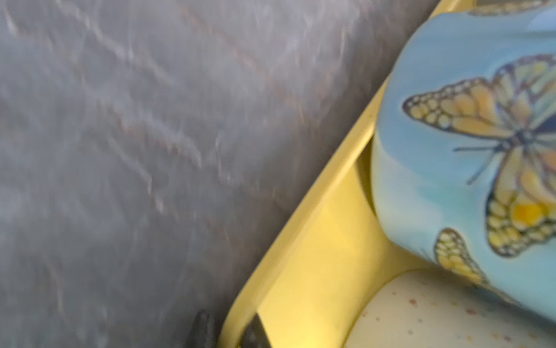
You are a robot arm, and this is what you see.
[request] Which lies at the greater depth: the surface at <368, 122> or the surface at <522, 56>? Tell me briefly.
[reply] It's the surface at <368, 122>.
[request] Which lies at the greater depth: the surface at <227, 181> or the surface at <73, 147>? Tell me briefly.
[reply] It's the surface at <227, 181>.
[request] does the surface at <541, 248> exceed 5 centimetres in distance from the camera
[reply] Yes
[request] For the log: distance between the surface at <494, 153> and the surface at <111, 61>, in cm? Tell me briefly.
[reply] My estimate is 9.5 centimetres.
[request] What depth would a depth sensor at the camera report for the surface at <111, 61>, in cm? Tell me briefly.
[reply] That's 7.4 centimetres.
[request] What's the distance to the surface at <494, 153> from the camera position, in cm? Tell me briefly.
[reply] Close to 8.4 centimetres.
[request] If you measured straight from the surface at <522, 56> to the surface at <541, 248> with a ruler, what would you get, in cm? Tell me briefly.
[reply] Somewhere around 4.3 centimetres.
